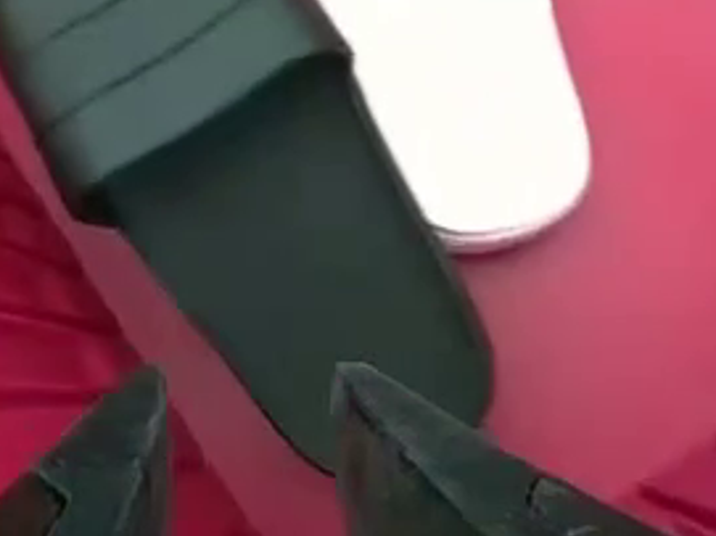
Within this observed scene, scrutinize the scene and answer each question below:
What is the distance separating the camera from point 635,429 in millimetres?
346

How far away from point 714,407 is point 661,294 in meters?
0.04

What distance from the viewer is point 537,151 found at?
13.10 inches

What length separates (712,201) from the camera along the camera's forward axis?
36.0cm

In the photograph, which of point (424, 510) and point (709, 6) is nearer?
point (424, 510)

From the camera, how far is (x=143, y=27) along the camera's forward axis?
25.0 cm

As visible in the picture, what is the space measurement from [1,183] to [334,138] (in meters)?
0.14

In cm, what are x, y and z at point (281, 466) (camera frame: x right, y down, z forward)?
(-3.2, 7.9, 34.4)

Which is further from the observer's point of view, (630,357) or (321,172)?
(630,357)

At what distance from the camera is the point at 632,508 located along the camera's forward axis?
326 millimetres

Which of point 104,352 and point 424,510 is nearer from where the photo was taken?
point 424,510

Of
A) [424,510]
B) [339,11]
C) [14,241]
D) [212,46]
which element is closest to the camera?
[424,510]

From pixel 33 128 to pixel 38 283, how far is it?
0.06m

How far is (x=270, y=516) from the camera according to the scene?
0.34 meters

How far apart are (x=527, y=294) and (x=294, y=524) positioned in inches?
5.04

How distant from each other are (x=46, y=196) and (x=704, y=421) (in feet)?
0.91

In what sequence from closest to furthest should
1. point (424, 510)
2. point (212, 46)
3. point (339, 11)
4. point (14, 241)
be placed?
point (424, 510) < point (212, 46) < point (14, 241) < point (339, 11)

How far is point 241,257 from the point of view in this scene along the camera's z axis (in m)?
0.29

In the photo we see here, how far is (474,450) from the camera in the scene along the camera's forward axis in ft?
0.28

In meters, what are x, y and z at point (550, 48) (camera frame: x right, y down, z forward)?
(0.070, -0.083, 0.342)

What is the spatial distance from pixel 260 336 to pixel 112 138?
0.09m

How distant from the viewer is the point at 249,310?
0.29 metres

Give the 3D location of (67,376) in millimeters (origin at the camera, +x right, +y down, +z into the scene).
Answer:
(-90, 34, 255)
